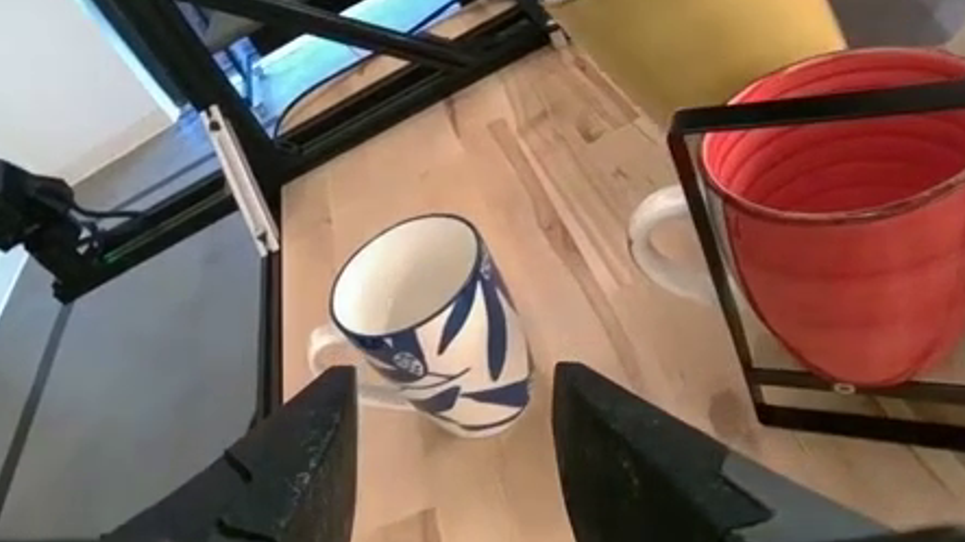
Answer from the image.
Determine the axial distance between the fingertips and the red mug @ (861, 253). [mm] 102 mm along the approach axis.
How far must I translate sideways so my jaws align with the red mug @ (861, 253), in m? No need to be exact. 0.13 m right, roughly.
